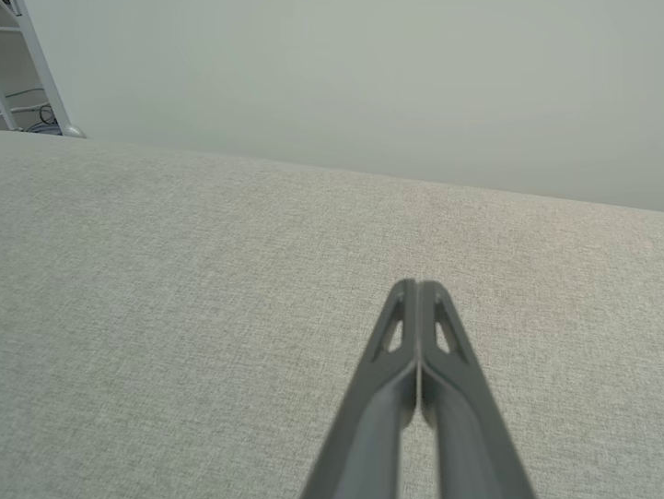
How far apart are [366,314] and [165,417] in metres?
0.12

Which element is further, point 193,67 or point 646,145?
point 193,67

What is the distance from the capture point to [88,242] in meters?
0.36

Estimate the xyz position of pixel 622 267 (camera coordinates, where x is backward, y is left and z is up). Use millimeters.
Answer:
(-325, -227, -15)

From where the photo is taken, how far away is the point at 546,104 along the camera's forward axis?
56.6cm

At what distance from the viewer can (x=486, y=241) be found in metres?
0.35

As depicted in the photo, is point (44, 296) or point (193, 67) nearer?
point (44, 296)

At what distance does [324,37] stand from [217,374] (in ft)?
1.64

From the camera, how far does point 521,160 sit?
2.043 feet

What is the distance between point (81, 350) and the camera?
282mm

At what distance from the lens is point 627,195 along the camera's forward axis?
600 mm

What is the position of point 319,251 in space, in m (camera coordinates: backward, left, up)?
(-0.344, 0.009, -0.002)

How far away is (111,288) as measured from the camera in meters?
0.32

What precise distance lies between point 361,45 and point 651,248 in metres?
0.44

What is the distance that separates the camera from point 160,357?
0.898 ft

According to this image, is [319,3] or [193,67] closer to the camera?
[319,3]

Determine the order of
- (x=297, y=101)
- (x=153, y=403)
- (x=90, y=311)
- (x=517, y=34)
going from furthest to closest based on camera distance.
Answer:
1. (x=297, y=101)
2. (x=517, y=34)
3. (x=90, y=311)
4. (x=153, y=403)

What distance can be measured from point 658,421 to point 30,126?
167.1 centimetres

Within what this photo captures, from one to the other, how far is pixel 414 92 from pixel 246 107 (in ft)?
0.86

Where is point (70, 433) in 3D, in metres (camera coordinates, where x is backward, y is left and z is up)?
(-0.243, 0.129, -0.092)

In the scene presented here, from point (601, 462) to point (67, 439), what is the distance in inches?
10.46

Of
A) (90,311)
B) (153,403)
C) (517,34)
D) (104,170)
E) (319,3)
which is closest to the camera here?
(153,403)

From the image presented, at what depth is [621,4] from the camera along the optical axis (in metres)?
0.47
